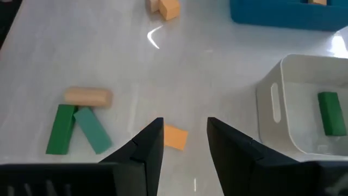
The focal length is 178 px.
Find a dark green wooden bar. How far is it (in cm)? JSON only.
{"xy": [329, 112], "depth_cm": 28.8}
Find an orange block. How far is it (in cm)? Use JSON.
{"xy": [175, 136], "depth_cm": 26.7}
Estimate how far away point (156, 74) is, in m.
0.308
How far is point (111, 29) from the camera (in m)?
0.330
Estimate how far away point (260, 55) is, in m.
0.333
